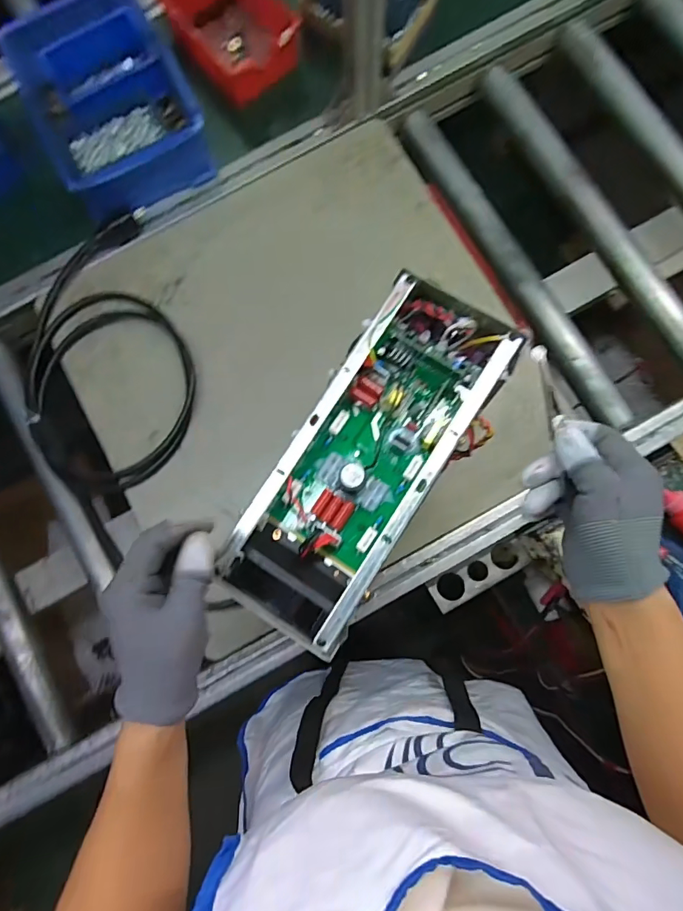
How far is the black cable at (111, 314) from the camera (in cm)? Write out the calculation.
Edge pixels: (112, 218), (111, 494)
Physical size ~ 40.6 cm
Apparent size = sqrt((112 - 111)**2 + (494 - 218)**2) = 276 px
Focal length ~ 460 px
Distance = focal length * physical size / apparent size = 460 * 40.6 / 276 = 67.7 cm
